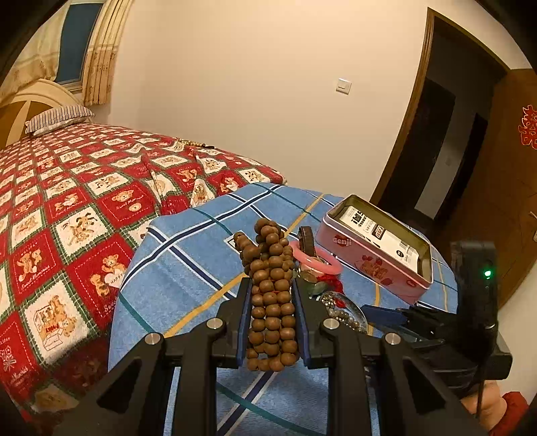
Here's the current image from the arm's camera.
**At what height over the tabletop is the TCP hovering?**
6.0 centimetres.

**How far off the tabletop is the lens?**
16.1 centimetres.

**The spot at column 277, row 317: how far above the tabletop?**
6.9 centimetres.

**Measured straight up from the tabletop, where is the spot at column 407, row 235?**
3.0 centimetres.

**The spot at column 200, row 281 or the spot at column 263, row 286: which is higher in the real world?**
The spot at column 263, row 286.

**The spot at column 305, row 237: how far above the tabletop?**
2.2 centimetres.

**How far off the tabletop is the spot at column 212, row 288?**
0.0 centimetres.

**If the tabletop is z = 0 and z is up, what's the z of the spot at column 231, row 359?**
8.4 centimetres.

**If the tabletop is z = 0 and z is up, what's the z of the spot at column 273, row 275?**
7.6 centimetres.

